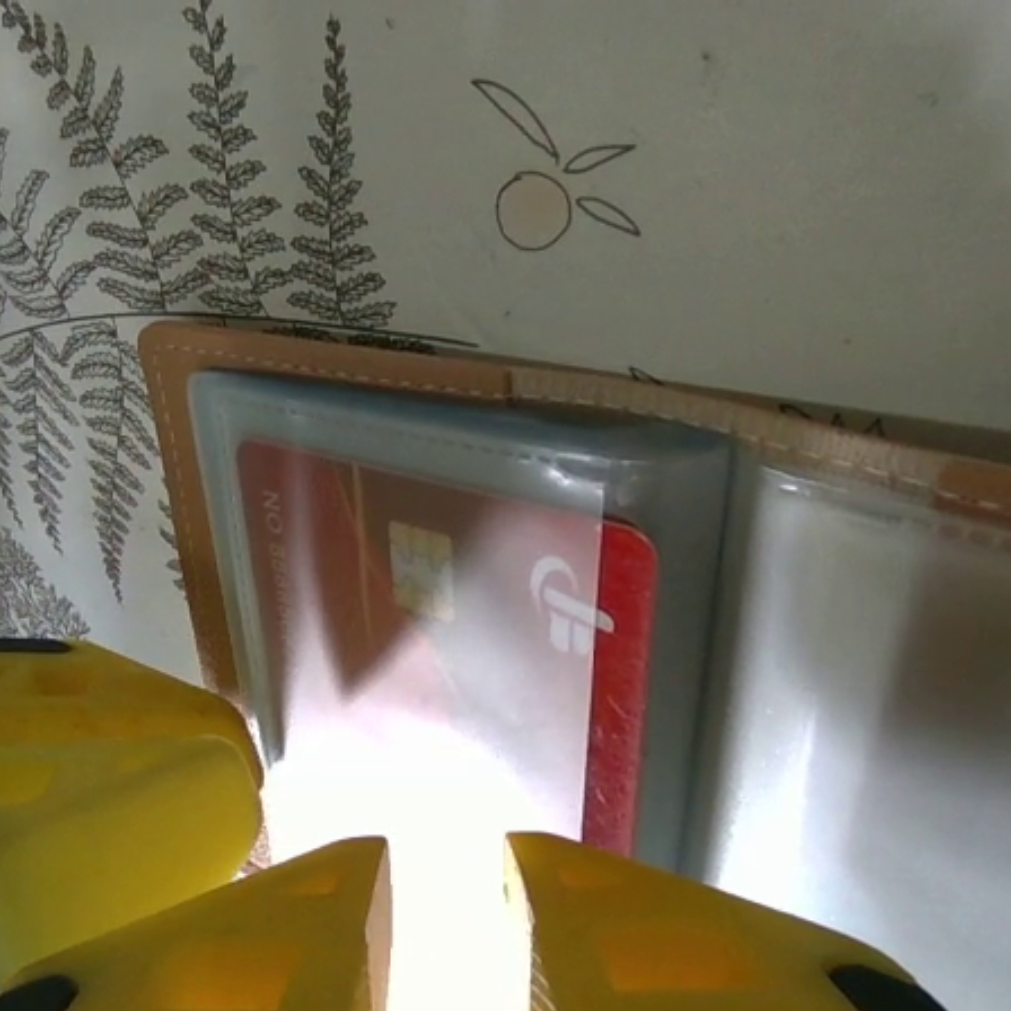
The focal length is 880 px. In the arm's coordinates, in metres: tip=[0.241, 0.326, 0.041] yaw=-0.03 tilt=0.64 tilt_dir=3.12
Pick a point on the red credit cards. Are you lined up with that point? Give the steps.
Red credit cards: at (432, 601)
Spot straight below the gripper: (517, 803)
Gap right in the image ≈ -0.012 m
Gap up in the image ≈ 0.024 m
Image right, in the arm's axes = (cos(yaw), sin(yaw)) = (cos(-0.03), sin(-0.03)) = (1.000, -0.030)
Image up, in the arm's axes = (-sin(yaw), cos(yaw)) = (0.030, 1.000)
Move = gap right × image right + gap up × image up = -0.012 × (1.000, -0.030) + 0.024 × (0.030, 1.000) = (-0.011, 0.024) m
Target = tip + move = (0.241, 0.326) + (-0.011, 0.024) = (0.230, 0.350) m
Length of the move = √((-0.011)² + 0.024²) = 0.026 m
Lined up (within 0.02 m)? 0.026 ≥ 0.02, so no
